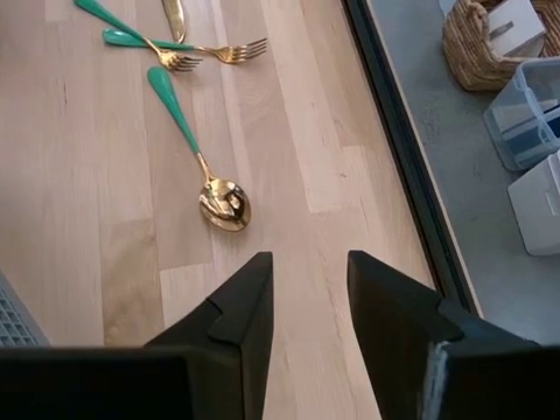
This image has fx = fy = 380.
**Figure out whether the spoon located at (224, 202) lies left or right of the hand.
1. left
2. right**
1

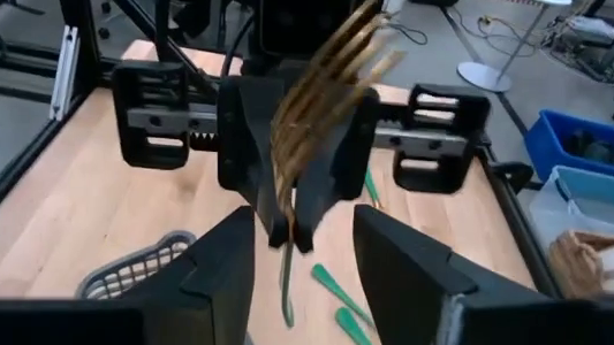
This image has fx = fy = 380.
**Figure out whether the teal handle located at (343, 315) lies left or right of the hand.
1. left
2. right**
2

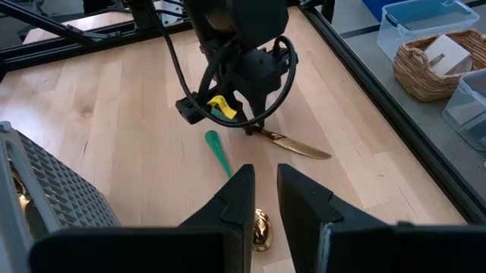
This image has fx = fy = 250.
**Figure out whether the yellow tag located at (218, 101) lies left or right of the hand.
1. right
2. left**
2

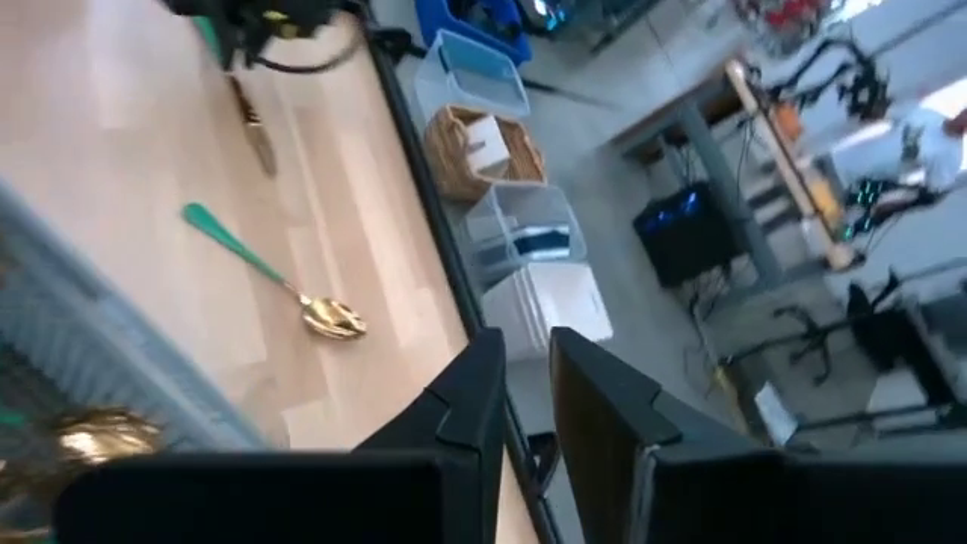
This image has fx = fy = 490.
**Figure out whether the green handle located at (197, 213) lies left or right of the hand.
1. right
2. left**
2

